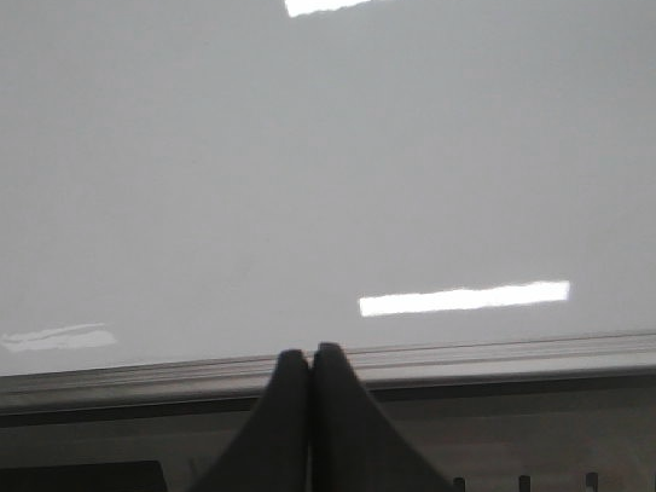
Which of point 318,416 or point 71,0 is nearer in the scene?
point 318,416

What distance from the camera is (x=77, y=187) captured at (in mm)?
358

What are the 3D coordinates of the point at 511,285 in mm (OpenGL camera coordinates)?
(96, -21, -314)

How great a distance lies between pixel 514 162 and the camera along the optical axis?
32.1cm

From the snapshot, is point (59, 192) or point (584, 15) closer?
point (584, 15)

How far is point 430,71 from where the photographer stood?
332 mm

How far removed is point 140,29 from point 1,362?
0.713 ft

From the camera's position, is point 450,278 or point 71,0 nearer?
point 450,278

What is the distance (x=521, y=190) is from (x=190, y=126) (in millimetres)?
193

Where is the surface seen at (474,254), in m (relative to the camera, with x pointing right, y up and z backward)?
(0.078, -0.004, -0.319)

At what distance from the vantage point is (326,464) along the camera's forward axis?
0.272ft

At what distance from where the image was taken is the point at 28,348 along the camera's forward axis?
1.149 feet

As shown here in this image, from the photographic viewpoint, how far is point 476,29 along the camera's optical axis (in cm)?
33.1

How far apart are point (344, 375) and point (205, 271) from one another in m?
0.250

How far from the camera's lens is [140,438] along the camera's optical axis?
36.9 centimetres

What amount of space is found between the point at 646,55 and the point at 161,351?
30.9 cm

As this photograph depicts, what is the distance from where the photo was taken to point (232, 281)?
33.6 cm

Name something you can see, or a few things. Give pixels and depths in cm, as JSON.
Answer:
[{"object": "rail", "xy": [465, 358], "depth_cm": 31.0}]
